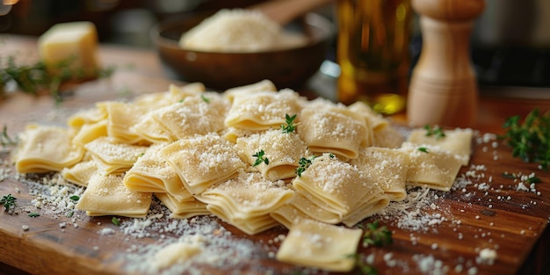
1. Depth to the dark ceramic bowl, please. Give it in mm. Answer in a sentence.
It's roughly 752 mm from the lens.
2. Depth to the folded pasta dough seen at (248, 196), please. Give it in mm. Answer in a sentence.
It's roughly 553 mm from the lens.
3. Depth to the block of cheese, please. Give it in mm. Answer in a sentence.
It's roughly 830 mm from the lens.
